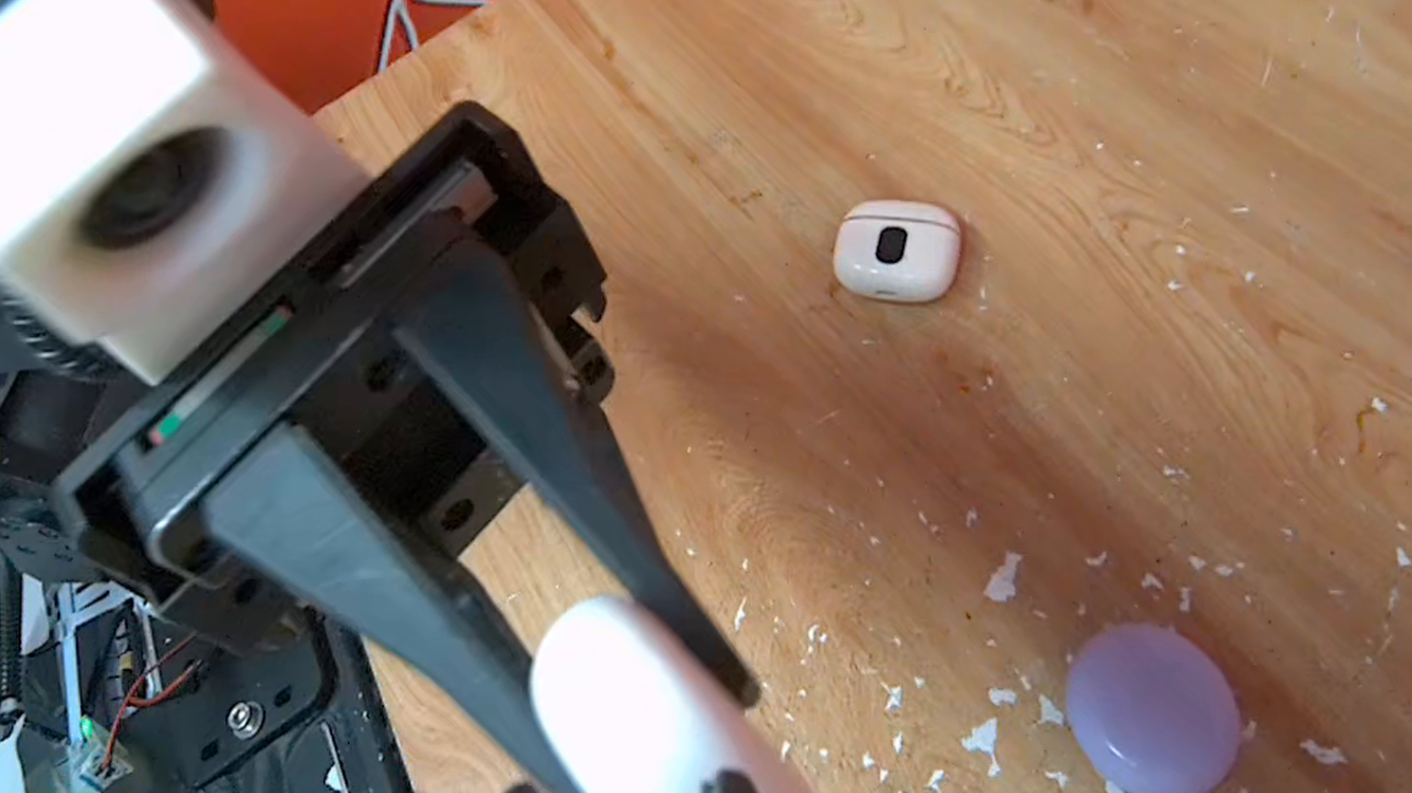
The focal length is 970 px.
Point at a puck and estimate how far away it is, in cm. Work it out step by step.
Pixel: (1152, 710)
Edges: (1097, 768), (1208, 657)
Size in the image = sqrt((1208 - 1097)^2 + (768 - 657)^2) = 157 px
True size ≈ 4.9 cm
Depth = focal length * true size / size in the image = 970 * 4.9 / 157 = 30.3 cm
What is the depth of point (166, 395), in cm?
16.8
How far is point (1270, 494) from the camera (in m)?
0.348
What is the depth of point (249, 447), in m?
0.156
